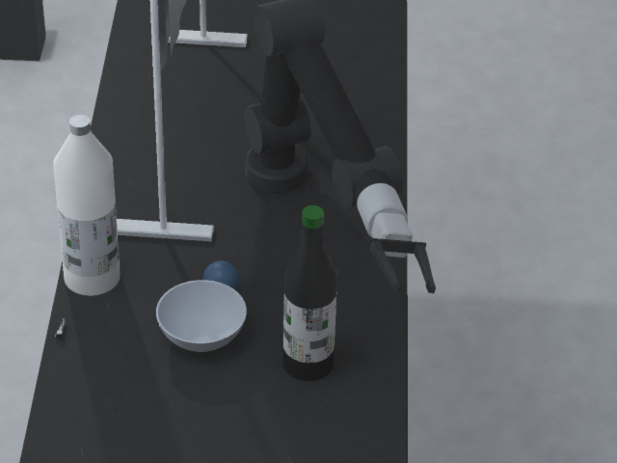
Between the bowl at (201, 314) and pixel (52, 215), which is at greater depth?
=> Pixel (52, 215)
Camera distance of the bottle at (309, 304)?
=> 2.54 m
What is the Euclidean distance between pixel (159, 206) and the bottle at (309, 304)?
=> 0.41 m
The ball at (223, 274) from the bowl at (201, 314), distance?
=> 0.07 m
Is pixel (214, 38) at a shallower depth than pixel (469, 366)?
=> Yes
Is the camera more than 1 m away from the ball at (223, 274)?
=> Yes
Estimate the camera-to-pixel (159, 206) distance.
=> 2.84 m
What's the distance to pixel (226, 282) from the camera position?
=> 2.74 m
